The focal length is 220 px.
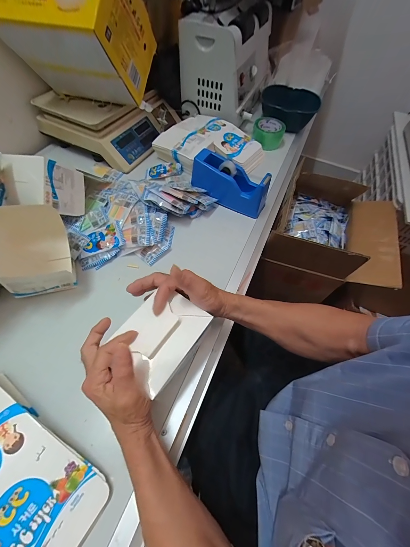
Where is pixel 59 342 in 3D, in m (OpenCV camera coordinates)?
(-0.268, 0.127, 0.407)

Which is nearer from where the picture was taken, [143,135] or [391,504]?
[391,504]

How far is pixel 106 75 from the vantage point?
56.1cm

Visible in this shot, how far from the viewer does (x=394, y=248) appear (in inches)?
26.17

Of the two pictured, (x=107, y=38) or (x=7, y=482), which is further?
(x=107, y=38)

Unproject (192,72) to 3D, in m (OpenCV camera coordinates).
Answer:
(-0.038, -0.626, 0.688)

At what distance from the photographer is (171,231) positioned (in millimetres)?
534

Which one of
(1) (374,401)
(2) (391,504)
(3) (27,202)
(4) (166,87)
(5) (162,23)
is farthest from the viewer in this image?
(4) (166,87)

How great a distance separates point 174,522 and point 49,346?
0.327m

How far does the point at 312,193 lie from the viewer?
856 millimetres

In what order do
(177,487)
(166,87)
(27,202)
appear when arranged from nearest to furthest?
(177,487) → (27,202) → (166,87)

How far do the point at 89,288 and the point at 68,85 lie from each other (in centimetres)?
64.5

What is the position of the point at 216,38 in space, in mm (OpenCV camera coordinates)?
(33, -638, 600)

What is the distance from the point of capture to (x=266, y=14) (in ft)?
2.441

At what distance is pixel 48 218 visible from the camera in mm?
437

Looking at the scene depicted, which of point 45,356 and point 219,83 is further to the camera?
point 219,83

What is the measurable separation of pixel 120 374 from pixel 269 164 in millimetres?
772

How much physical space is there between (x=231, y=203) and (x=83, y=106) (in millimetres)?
518

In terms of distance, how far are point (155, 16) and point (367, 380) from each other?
37.28 inches

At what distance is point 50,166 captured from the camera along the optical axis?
1.452 ft

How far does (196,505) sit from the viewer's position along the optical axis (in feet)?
0.843

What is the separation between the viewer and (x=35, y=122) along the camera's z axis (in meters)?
0.655
